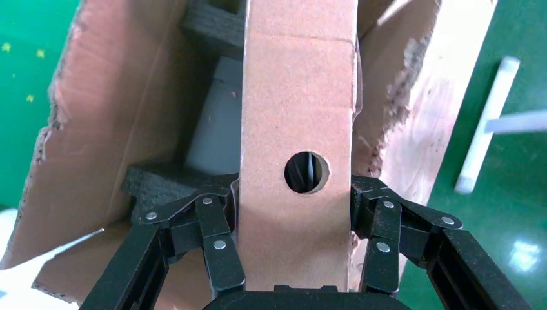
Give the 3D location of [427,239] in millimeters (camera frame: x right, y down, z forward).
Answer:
(58, 31, 105)

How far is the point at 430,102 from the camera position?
1020 millimetres

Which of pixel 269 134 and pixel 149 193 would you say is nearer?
pixel 269 134

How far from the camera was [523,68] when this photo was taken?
1062 mm

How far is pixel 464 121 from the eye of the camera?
1.081 meters

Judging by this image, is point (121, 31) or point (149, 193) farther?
point (149, 193)

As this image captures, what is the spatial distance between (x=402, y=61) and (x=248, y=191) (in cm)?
22.9

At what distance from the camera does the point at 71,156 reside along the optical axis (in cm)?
29.2

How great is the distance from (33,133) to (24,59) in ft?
0.391

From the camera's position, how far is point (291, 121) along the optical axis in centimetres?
12.5

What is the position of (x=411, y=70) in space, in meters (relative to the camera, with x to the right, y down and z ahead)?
(0.128, -0.082, 0.264)

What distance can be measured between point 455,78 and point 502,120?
220 mm

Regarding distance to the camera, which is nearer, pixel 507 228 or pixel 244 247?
pixel 244 247

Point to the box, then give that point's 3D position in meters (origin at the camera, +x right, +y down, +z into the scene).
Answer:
[296,116], at (0.009, -0.018, 0.125)

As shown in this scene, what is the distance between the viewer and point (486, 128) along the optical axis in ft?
3.477

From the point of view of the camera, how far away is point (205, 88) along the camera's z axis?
20.20 inches

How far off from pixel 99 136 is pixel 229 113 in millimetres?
227

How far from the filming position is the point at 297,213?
0.409 feet
